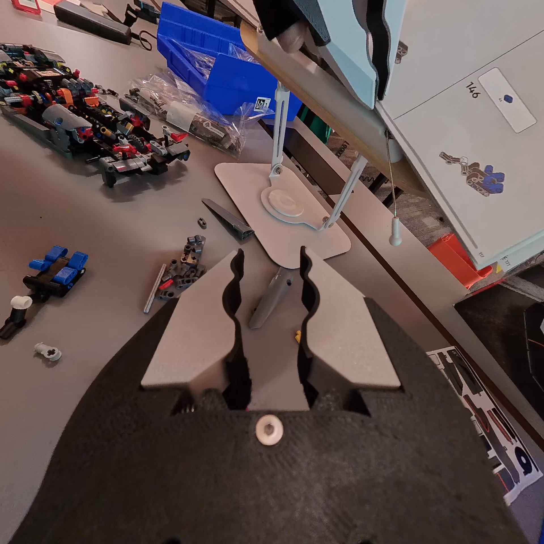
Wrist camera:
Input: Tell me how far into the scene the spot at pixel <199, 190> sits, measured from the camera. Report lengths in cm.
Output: 33.1
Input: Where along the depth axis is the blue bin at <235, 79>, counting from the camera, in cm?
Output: 44.5
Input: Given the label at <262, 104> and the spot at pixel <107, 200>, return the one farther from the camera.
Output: label at <262, 104>
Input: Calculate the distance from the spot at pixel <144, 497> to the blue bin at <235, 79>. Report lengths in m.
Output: 0.582
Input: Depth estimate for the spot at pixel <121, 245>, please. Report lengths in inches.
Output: 9.4
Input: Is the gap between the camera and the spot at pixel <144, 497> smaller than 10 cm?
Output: Yes.
